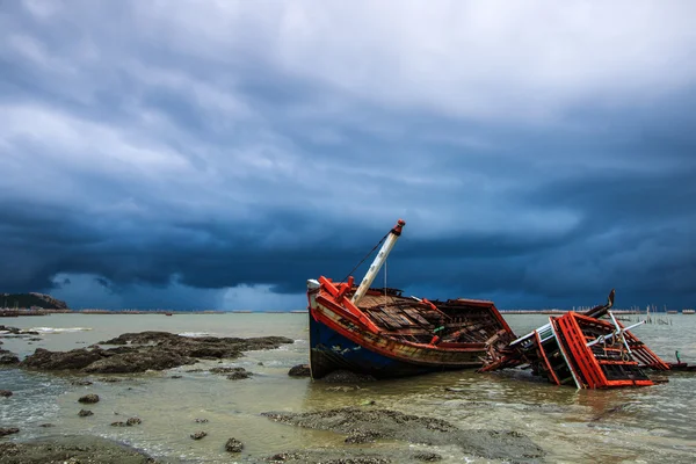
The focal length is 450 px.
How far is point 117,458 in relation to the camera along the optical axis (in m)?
9.03

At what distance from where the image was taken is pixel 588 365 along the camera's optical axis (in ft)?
57.7

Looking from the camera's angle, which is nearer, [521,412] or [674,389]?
[521,412]

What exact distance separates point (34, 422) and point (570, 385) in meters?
18.1

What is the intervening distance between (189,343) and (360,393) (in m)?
21.4

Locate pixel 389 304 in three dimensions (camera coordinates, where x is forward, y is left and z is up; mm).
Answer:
(24250, -2212, -3895)

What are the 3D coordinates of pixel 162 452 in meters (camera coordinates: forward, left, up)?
(9.52, 3.90, -4.66)

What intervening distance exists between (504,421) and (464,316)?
15.9m

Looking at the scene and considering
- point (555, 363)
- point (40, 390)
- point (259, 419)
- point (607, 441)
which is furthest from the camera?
point (555, 363)

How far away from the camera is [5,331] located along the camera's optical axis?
49.6 metres

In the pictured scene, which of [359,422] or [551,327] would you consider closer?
[359,422]

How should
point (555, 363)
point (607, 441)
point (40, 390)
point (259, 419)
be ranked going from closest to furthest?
1. point (607, 441)
2. point (259, 419)
3. point (40, 390)
4. point (555, 363)

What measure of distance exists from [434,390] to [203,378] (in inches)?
402

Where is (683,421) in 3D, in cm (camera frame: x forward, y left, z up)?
(1292, -961, -543)

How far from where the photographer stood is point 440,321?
24.9 meters

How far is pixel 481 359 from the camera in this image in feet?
74.7

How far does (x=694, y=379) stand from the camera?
20375 millimetres

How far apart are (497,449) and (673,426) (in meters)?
6.23

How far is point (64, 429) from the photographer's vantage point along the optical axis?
36.6 ft

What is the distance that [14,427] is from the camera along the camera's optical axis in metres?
11.2

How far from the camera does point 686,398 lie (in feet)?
53.3

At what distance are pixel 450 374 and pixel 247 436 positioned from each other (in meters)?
12.9

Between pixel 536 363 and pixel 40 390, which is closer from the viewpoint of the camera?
pixel 40 390
